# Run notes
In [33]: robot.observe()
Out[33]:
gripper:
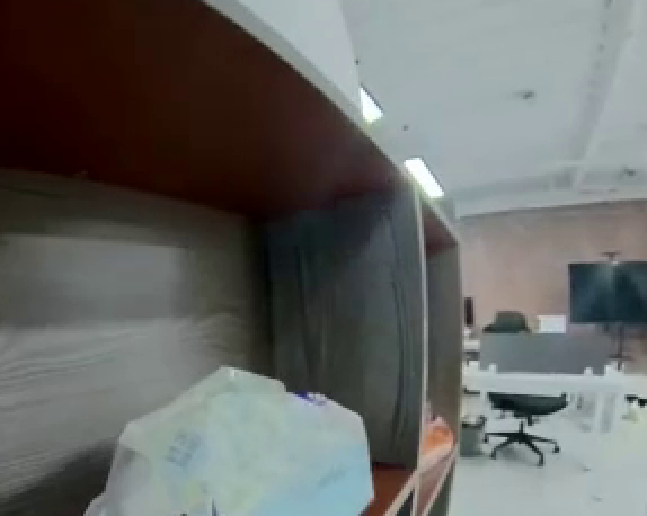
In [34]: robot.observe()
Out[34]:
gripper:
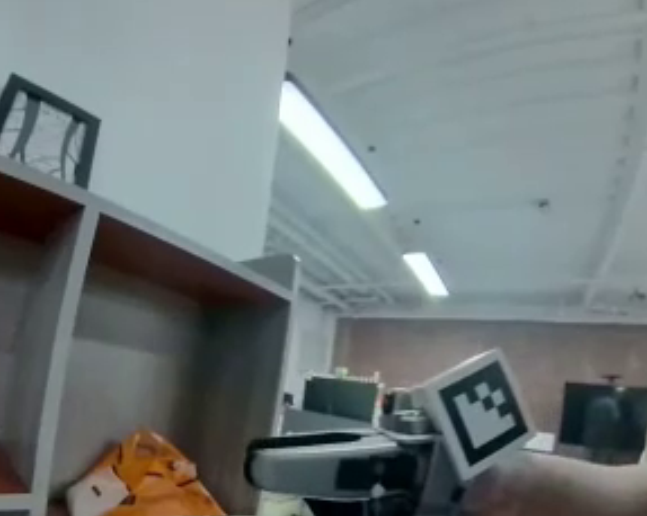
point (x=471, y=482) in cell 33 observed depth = 215.1cm
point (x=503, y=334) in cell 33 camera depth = 226.4cm
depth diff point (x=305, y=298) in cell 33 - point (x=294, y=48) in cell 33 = 16.6cm
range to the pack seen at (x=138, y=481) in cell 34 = 21.9cm
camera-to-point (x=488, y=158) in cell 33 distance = 426.5cm
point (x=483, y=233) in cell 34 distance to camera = 360.3cm
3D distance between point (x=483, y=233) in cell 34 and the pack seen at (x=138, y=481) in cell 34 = 383.7cm
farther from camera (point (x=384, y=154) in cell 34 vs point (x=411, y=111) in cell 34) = point (x=384, y=154) in cell 34
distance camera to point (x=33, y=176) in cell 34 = 16.8cm
